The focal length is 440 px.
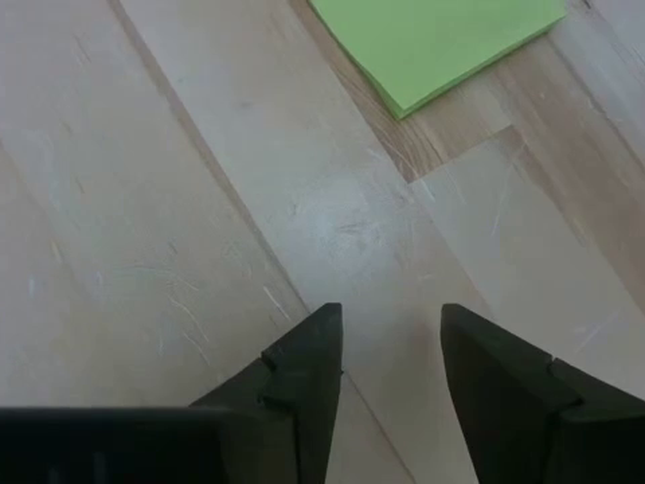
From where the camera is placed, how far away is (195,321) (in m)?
0.11

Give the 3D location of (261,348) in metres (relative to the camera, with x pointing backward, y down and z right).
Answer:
(-0.110, 0.027, -0.015)

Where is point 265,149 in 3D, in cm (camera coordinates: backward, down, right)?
(-12.2, -2.5, -1.6)

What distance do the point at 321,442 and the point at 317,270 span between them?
4.8 centimetres

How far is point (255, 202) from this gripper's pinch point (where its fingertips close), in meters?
0.05

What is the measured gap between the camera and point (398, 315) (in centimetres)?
11.6

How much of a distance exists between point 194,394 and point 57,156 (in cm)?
6.9

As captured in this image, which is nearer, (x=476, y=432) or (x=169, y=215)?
(x=476, y=432)

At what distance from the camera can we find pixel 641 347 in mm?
124

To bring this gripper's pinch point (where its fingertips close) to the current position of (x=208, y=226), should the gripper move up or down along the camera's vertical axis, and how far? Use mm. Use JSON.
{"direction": "up", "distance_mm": 24}

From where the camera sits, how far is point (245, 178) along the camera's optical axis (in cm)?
11.9

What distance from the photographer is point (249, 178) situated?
12.0cm

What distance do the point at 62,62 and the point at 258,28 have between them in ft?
0.18

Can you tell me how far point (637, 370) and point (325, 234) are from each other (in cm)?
10.1

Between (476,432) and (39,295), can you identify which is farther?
(39,295)

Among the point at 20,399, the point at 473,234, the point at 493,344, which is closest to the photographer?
the point at 493,344

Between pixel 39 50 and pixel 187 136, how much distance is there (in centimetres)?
4.5

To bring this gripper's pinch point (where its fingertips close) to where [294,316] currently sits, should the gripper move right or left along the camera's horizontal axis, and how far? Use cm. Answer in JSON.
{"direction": "left", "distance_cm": 2.5}

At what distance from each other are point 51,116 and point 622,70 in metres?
0.18

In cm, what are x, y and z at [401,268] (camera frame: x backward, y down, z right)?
(-11.9, 0.7, 2.2)

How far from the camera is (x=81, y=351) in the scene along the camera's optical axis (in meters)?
0.10

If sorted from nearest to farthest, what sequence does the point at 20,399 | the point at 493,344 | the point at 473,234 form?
the point at 493,344
the point at 20,399
the point at 473,234

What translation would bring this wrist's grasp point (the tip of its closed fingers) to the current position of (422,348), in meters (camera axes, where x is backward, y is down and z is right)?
(-0.007, 0.009, 0.009)

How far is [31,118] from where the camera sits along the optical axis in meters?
0.12

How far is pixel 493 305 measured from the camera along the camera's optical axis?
0.12 meters

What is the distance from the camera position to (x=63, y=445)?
1.45 inches
